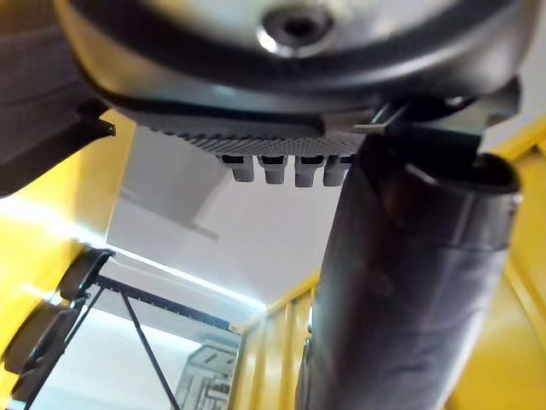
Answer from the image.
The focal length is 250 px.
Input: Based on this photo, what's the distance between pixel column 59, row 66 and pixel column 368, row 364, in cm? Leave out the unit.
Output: 33
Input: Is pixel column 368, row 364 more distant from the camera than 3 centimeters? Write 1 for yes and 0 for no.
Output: 1
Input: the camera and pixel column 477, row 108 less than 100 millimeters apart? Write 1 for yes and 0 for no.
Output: 1
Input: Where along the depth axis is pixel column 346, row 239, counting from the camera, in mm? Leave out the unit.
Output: 62
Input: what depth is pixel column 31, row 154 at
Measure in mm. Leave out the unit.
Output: 234
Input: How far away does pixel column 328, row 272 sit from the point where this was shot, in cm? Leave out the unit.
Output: 7
